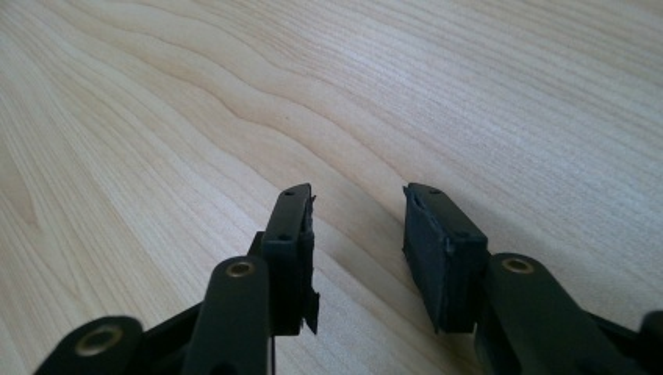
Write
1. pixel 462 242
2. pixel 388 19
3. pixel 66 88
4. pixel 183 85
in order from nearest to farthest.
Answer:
pixel 462 242
pixel 388 19
pixel 183 85
pixel 66 88

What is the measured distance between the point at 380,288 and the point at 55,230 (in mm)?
159

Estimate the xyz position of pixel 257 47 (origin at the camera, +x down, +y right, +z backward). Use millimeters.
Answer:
(-63, -33, -152)

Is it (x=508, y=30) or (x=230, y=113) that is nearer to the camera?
(x=508, y=30)

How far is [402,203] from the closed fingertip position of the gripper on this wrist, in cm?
1.8

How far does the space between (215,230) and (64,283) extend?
81mm

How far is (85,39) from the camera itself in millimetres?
193

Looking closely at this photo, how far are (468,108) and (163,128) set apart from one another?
13.2 cm

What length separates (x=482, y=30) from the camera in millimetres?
124

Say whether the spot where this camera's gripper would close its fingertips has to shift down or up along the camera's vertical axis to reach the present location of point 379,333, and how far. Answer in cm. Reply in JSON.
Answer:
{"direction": "down", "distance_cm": 3.9}

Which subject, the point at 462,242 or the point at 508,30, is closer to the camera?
the point at 462,242

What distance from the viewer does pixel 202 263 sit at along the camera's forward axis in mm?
135

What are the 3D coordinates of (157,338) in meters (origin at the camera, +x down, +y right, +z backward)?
(0.028, -0.032, -0.062)

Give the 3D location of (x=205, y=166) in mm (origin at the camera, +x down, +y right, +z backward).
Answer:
(-10, -53, -146)

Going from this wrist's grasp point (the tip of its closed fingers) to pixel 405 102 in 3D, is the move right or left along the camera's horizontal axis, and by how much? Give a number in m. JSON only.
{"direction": "right", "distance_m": 0.019}

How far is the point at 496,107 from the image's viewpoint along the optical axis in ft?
0.382

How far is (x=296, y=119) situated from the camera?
13.8cm

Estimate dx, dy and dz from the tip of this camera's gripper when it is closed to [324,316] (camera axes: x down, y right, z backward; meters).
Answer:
(0.036, -0.011, -0.004)

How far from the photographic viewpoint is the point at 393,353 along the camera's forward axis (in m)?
0.108

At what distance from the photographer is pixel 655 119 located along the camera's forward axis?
0.102 m

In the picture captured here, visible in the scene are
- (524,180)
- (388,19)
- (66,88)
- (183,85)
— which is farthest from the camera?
(66,88)

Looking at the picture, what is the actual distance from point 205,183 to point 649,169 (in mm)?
154

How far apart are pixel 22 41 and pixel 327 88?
8.36 inches

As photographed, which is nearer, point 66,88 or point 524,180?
point 524,180

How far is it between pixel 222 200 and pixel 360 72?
0.249 feet

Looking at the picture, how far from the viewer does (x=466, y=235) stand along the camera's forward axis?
70 mm

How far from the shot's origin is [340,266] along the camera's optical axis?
0.390 ft
